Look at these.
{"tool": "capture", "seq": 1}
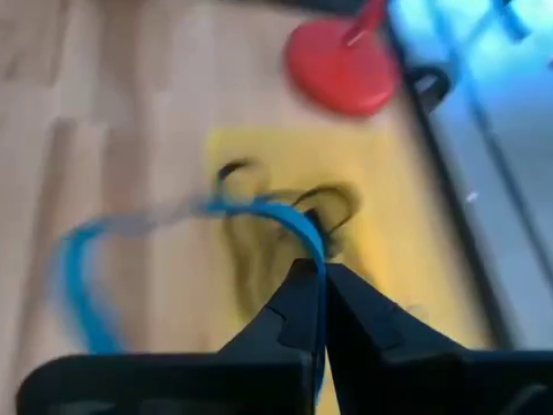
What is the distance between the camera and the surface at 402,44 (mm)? 520 millimetres
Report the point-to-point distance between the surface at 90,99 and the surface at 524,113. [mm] 2595 millimetres
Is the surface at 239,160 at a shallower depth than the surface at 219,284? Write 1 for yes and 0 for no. 0
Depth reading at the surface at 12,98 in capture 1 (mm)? 330 millimetres
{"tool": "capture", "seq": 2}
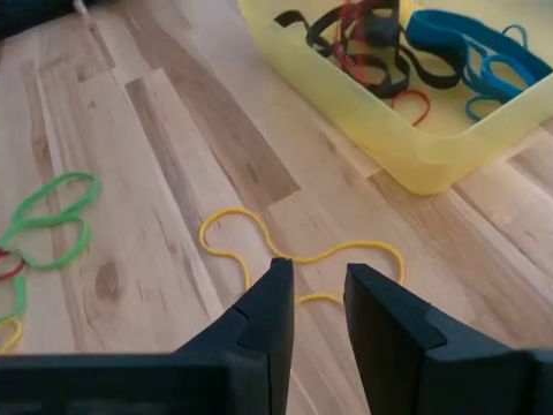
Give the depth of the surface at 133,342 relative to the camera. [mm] 234 millimetres
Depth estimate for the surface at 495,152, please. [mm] 260 millimetres
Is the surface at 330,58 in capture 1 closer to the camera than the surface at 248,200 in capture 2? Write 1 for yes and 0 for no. 0
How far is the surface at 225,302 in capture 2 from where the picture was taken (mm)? 239 millimetres
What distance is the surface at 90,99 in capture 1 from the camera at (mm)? 353 millimetres
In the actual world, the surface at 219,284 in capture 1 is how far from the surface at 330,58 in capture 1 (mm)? 293 millimetres
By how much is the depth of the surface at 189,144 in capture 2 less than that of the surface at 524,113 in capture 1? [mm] 1921 millimetres
